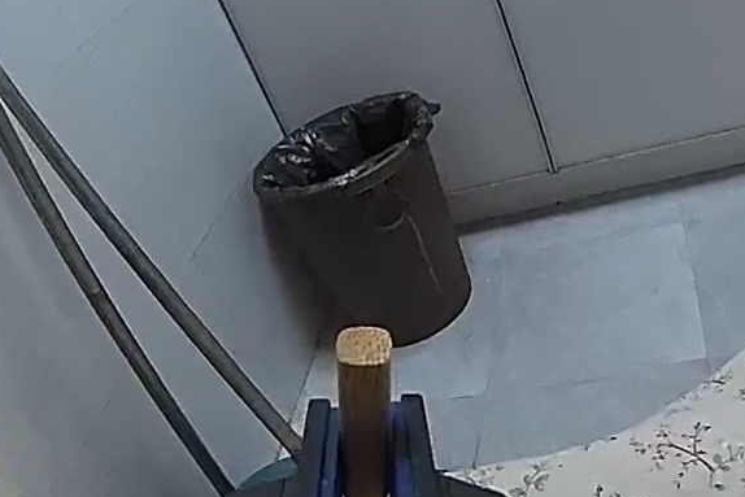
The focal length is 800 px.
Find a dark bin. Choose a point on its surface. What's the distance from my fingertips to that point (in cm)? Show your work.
Where the fingertips would meet: pixel (373, 449), depth ≈ 12.9 cm
Dark bin: pixel (354, 195), depth ≈ 102.7 cm
Ahead = object depth - fingertip depth = 102.7 - 12.9 = 89.8 cm
Right of the fingertips ≈ -1.6 cm
Down from the fingertips ≈ -7.9 cm
Straight-line distance = √(ahead² + right² + down²) = √(89.8² + (-1.6)² + (-7.9)²) = 90.2 cm
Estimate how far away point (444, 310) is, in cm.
117.4
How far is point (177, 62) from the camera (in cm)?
104.5
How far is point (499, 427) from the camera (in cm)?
97.5
